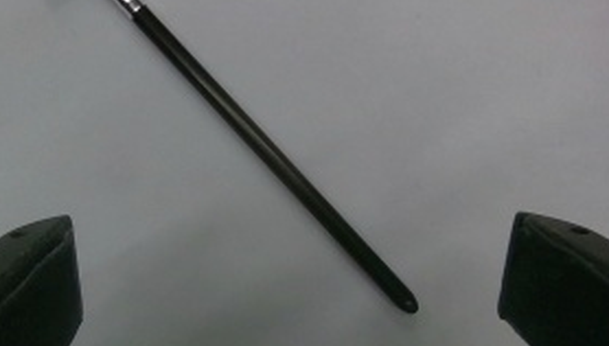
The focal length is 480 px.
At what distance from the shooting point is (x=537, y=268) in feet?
0.301

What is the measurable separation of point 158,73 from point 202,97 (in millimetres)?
15

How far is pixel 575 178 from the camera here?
6.06 inches

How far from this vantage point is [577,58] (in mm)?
159

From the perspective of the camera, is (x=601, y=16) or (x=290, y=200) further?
(x=601, y=16)

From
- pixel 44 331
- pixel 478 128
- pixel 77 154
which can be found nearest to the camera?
pixel 44 331

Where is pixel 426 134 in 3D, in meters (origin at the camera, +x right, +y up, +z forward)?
(0.035, 0.011, 0.148)

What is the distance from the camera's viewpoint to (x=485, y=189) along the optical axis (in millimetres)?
149

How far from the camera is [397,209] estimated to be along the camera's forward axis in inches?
5.63

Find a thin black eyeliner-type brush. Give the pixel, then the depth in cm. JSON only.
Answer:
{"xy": [261, 143], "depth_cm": 13.7}

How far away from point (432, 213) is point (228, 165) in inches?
2.41

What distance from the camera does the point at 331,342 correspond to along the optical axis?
0.135 metres

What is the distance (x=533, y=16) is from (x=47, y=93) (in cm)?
14.8

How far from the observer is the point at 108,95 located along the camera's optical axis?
133 mm

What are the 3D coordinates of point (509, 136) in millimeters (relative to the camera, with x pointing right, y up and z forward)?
(61, 10, 152)

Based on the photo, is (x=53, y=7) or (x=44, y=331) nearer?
(x=44, y=331)

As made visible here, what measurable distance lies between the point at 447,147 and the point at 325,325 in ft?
0.209

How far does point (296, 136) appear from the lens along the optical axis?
14.1 cm
